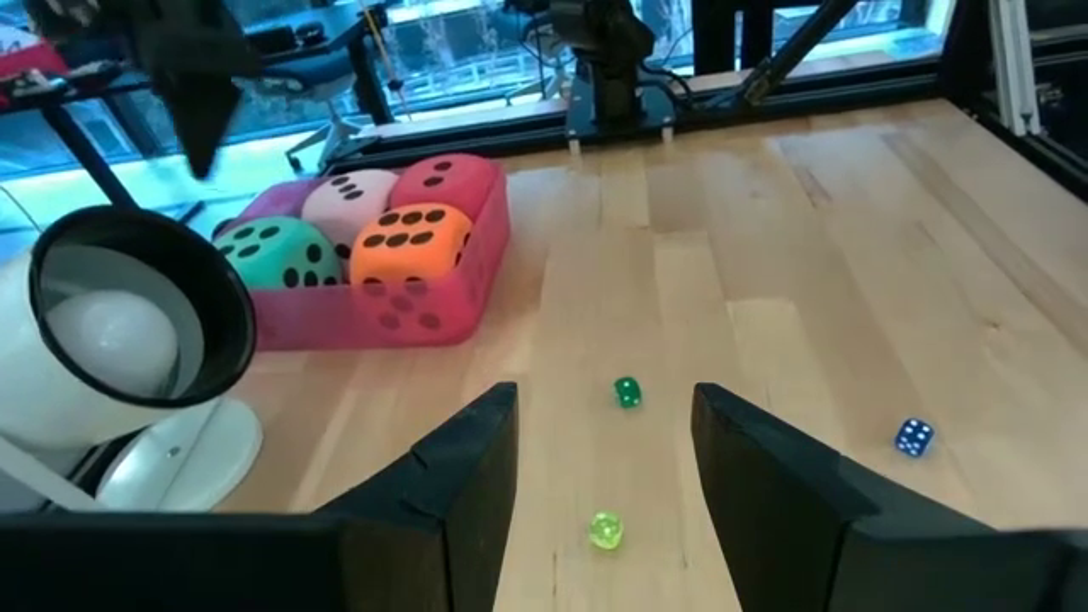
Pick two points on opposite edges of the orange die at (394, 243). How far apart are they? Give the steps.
Actual size ≈ 8.4 cm
Endpoints: (354, 245), (466, 240)
Apparent size = sqrt((466 - 354)^2 + (245 - 240)^2) = 112 px
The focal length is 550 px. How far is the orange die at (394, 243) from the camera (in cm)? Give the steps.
Depth = focal length * actual size / apparent size = 550 * 8.4 / 112 = 41.2 cm
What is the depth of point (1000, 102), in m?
0.54
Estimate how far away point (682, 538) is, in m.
0.28
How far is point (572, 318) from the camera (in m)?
0.43
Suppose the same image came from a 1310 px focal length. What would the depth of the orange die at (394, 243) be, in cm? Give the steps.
Depth = focal length * actual size / apparent size = 1310 * 8.4 / 112 = 98.2 cm
